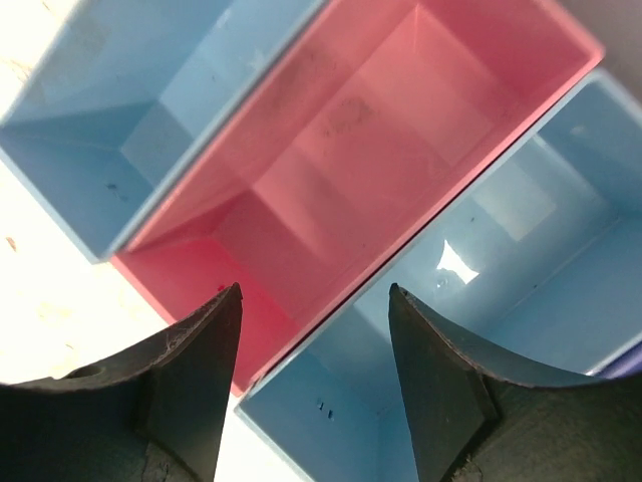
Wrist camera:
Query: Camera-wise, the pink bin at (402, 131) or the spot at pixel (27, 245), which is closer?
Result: The pink bin at (402, 131), by the look of it.
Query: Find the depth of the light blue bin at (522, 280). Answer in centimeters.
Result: It's 19.4 centimeters away.
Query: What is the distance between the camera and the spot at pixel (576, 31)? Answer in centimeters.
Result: About 11.4 centimeters from the camera.
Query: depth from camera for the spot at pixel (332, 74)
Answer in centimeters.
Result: That's 17.4 centimeters.
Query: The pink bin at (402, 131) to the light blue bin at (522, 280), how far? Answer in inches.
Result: 3.7 inches or so.
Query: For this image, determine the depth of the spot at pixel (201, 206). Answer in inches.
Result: About 7.0 inches.
